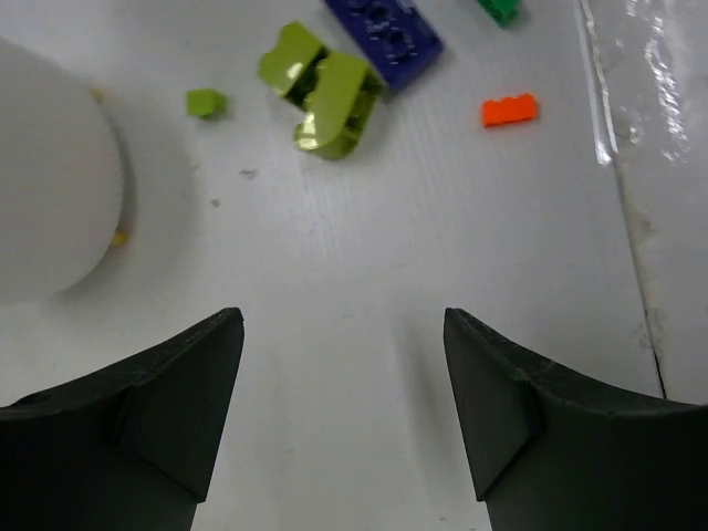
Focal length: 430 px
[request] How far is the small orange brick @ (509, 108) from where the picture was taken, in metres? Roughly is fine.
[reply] 0.20
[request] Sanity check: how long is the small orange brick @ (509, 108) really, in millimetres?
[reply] 26
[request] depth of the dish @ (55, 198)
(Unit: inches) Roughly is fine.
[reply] 8
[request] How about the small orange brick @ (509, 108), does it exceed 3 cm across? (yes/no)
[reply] No.
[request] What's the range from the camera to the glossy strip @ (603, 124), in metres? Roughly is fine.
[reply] 0.20
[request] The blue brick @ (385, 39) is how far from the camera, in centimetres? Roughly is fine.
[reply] 21
